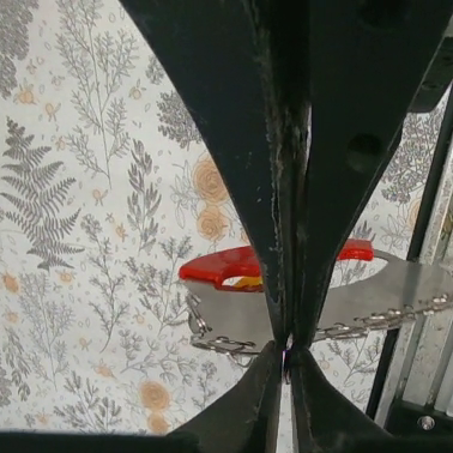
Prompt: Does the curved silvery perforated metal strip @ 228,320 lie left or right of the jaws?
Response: left

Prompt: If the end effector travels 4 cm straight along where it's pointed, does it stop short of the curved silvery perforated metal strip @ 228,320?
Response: No

